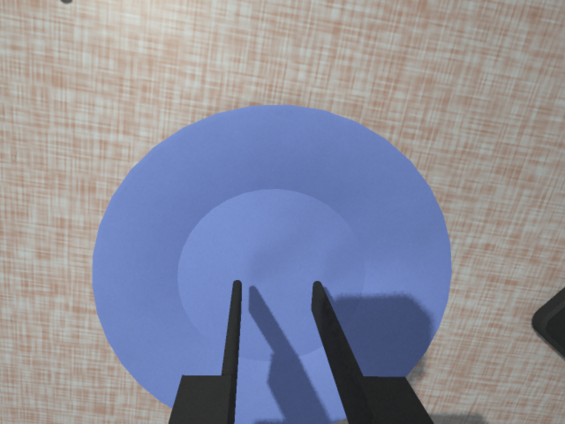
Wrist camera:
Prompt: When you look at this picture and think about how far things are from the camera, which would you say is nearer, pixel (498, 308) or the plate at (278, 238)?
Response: the plate at (278, 238)

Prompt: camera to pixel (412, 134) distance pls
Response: about 158 mm

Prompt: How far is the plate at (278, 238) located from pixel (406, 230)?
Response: about 65 mm

